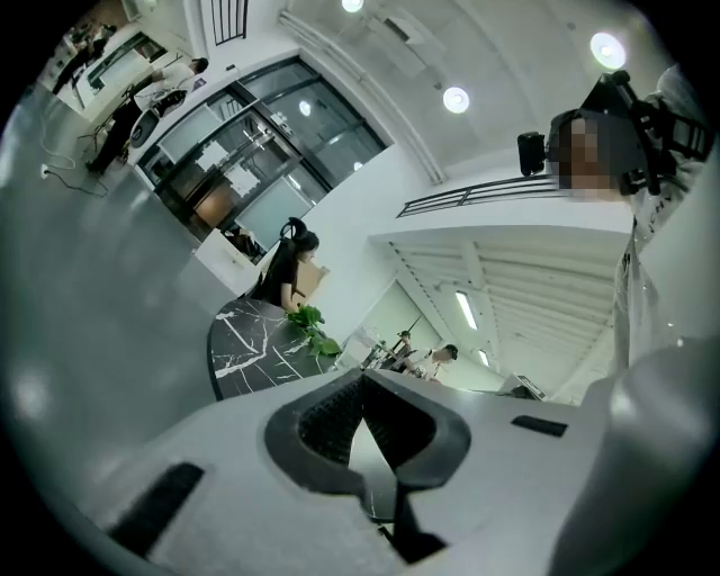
the spot at pixel x=477, y=171 camera range (metres): 2.88
farther from lens, the spot at pixel x=423, y=239 or the spot at pixel x=492, y=386: spot at pixel x=492, y=386
closest between the spot at pixel x=268, y=190 and the spot at pixel x=201, y=300: spot at pixel x=201, y=300
farther item, the spot at pixel x=492, y=177 vs the spot at pixel x=254, y=286: spot at pixel x=492, y=177
dist the spot at pixel x=268, y=190 to the spot at pixel x=492, y=177 (metres): 4.26
